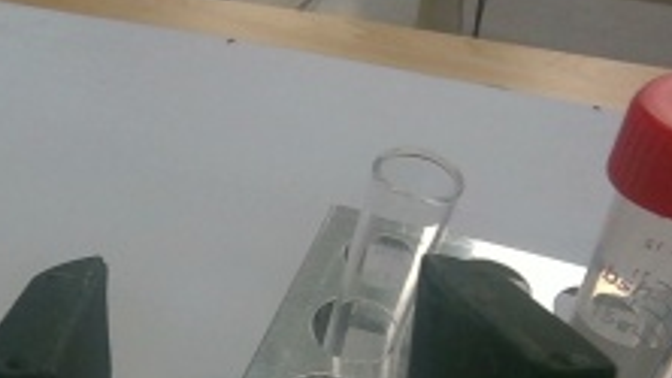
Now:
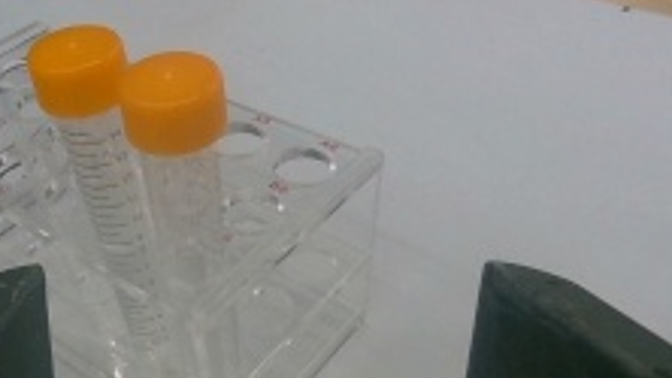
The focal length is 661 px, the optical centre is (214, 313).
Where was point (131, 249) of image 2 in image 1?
out of view
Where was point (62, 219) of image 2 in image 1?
out of view
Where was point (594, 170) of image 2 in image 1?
[185, 207]
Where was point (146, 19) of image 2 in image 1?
out of view
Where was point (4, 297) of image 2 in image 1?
on the gripper
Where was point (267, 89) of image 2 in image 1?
out of view
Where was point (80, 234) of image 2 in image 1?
out of view
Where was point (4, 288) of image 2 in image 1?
on the gripper
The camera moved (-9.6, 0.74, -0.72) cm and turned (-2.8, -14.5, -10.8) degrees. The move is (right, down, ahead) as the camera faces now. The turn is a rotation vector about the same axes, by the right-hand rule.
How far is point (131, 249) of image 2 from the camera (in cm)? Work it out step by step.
Match in image 1: out of view, so can't triangulate
Estimated depth ~ 16.9 cm
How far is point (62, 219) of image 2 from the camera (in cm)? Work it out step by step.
Match in image 1: out of view, so can't triangulate
Estimated depth ~ 18.5 cm
